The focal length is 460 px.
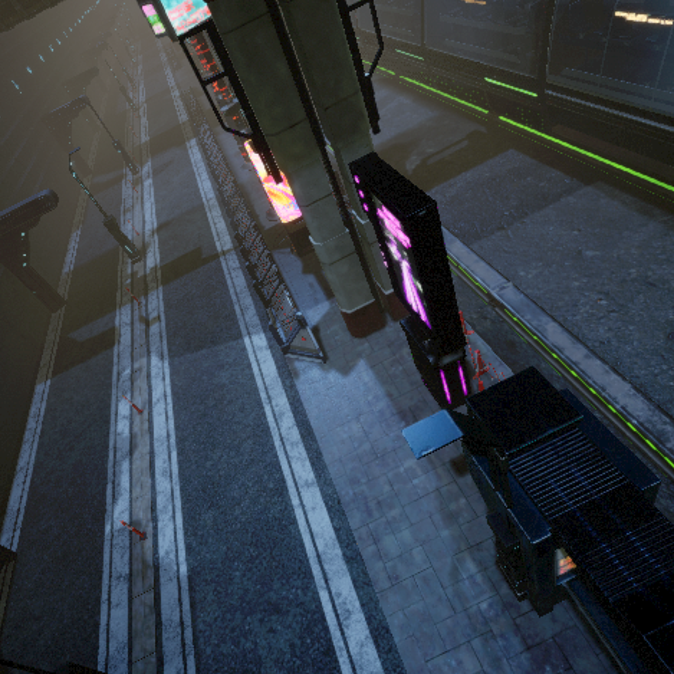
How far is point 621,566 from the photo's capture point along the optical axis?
563 cm

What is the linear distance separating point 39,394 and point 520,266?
17860 millimetres

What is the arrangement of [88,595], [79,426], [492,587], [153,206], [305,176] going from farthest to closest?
[153,206], [79,426], [88,595], [305,176], [492,587]

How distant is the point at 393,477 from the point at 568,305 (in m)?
7.31

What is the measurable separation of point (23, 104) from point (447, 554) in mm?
36423

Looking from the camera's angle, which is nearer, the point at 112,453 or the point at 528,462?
the point at 528,462

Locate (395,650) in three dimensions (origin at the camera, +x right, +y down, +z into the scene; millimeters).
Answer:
(976, 5480, 8767)

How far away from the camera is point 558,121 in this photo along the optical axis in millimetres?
16531

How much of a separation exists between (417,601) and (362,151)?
9.06 meters

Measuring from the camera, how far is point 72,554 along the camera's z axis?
39.0ft

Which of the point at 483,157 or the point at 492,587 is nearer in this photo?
the point at 492,587

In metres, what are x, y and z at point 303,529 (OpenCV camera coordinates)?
(-0.80, 4.23, 10.60)

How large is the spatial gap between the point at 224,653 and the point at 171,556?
2.55 meters

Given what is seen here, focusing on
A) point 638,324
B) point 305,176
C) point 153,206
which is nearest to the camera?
point 305,176

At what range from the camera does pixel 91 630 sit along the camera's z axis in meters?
10.5

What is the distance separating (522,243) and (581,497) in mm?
11410

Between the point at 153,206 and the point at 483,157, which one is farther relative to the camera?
the point at 153,206

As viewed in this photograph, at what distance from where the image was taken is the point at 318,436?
12.0m

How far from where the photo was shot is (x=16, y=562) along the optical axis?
1222 cm

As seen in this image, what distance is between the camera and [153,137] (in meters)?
34.2

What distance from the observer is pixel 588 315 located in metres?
13.3

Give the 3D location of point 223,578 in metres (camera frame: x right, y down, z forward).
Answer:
(-2.55, 5.27, 10.41)

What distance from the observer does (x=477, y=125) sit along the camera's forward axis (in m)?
21.8
